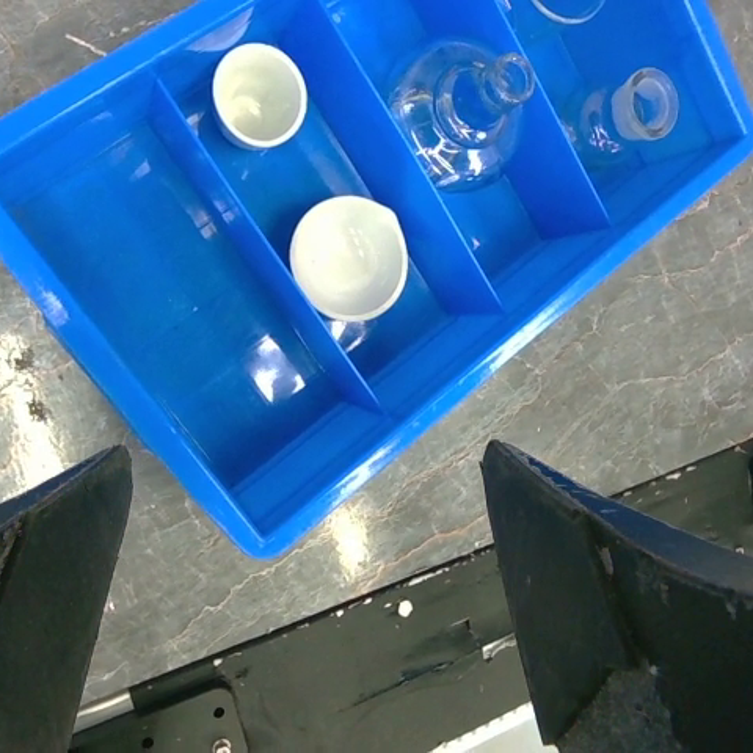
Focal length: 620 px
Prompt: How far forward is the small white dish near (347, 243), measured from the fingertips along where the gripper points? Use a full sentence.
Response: The approach-axis offset between the TCP and the small white dish near (347, 243) is 18.2 cm.

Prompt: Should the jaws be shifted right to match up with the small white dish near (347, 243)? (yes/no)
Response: yes

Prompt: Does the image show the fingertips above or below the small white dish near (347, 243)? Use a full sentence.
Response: In the image, the fingertips are below the small white dish near (347, 243).

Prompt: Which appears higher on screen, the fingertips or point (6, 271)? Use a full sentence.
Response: In the image, point (6, 271) appears higher than the fingertips.

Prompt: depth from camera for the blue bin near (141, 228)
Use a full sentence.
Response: The blue bin near (141, 228) sits 31.2 cm from the camera.

